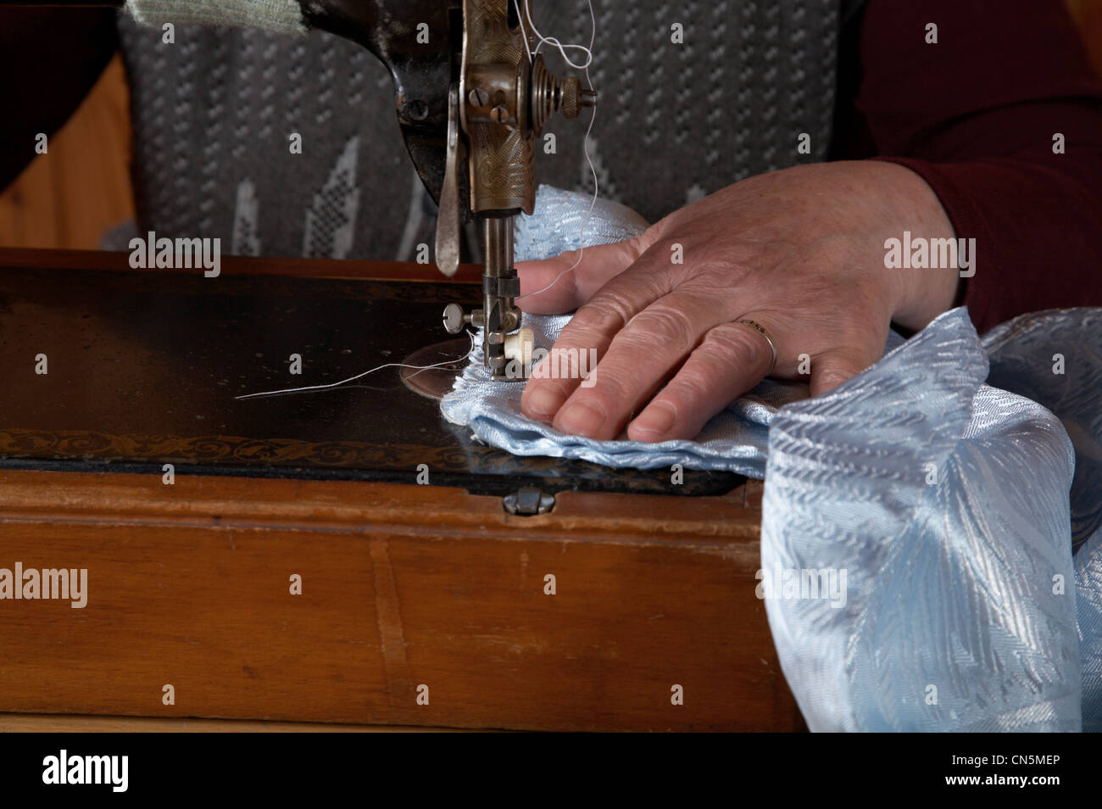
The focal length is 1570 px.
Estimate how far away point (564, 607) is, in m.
0.535
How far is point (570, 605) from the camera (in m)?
0.535
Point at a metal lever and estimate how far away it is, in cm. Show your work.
Position in the image: (450, 192)
Edges: (448, 276), (454, 84)
Apparent span = √((454 - 448)² + (276 - 84)²) = 192 px
Real span ≈ 7.0 cm
Distance from the camera = focal length × real span / apparent span = 1570 × 7.0 / 192 = 57.2 cm
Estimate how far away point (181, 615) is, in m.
0.549
